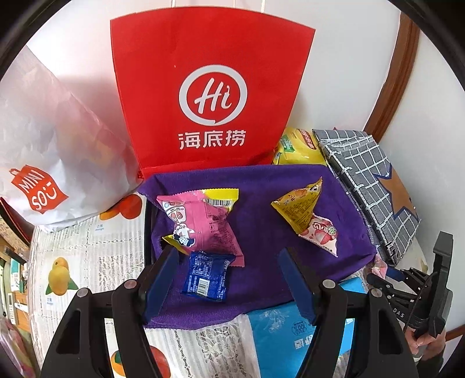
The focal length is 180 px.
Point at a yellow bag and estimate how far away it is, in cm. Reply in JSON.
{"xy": [299, 145], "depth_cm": 33.0}
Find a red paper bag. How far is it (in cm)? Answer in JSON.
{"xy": [209, 93], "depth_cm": 18.0}
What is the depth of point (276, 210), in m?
0.278
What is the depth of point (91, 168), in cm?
18.0
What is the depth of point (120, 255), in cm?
21.0
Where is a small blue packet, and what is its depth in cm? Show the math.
Location: (208, 276)
Opposite edges: (188, 271), (226, 279)
Size in pixels = √((226 − 188)² + (279 − 271)²) = 39 px
Actual size ≈ 4.3 cm
Distance = focal length × actual size / size in pixels = 180 × 4.3 / 39 = 19.8 cm
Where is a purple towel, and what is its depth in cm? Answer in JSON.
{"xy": [256, 209], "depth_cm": 27.5}
